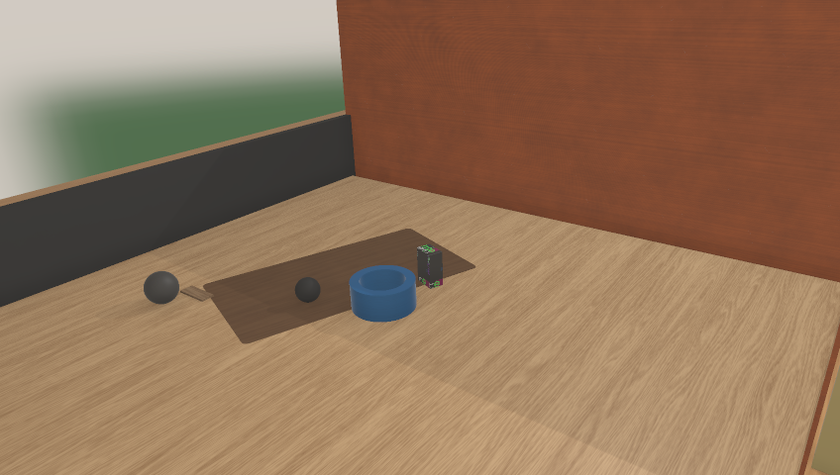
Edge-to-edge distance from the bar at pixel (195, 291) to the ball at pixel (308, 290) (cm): 15.3
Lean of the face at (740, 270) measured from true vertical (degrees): 90
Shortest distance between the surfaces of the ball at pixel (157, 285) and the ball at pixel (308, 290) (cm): 20.2
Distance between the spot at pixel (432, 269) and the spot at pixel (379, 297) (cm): 13.6
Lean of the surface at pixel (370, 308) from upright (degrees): 0
